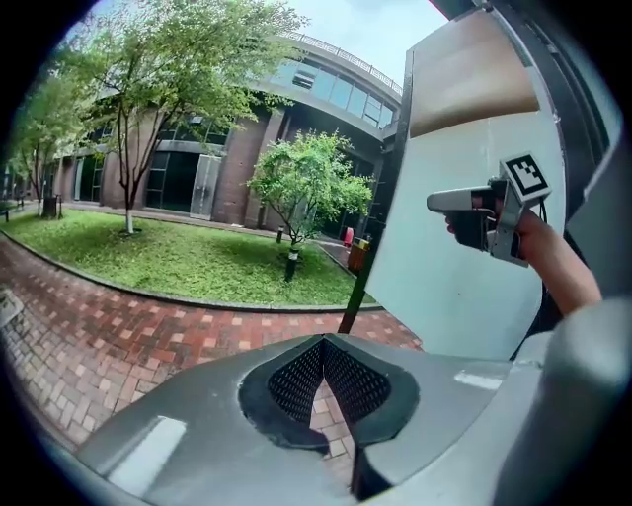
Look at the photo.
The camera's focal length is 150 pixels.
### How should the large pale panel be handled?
Move it slowly and steadily

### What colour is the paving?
The paving is mostly reddish brick with some grey.

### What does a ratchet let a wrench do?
Turn a fastener without being repositioned each stroke

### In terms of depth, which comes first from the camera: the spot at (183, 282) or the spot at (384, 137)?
The spot at (183, 282)

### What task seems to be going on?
Handling a large pale panel or door

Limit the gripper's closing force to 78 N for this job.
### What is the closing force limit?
The closing force limit is 78 N.

